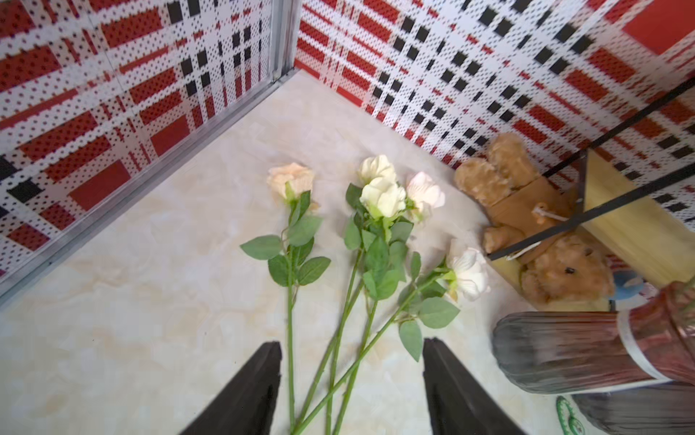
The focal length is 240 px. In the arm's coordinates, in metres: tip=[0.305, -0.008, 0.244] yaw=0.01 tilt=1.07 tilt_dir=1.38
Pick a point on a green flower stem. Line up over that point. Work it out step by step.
Green flower stem: at (435, 277)
Where the gripper would land: (281, 371)
Error right in the image ≈ 0.227 m
Error up in the image ≈ 0.125 m
Image right, in the arm's axes = (cos(yaw), sin(yaw)) = (cos(0.01), sin(0.01)) = (1.000, 0.010)
Image up, in the arm's axes = (-sin(yaw), cos(yaw)) = (-0.010, 1.000)
Move = error right * image right + error up * image up = 0.227 * (1.000, 0.010) + 0.125 * (-0.010, 1.000) = (0.226, 0.127) m
New position = tip + move = (0.305, -0.008) + (0.226, 0.127) = (0.531, 0.119) m
Length of the move = sqrt(0.226^2 + 0.127^2) = 0.259 m
Lined up before the move (within 0.02 m)? 0.259 >= 0.02, so no
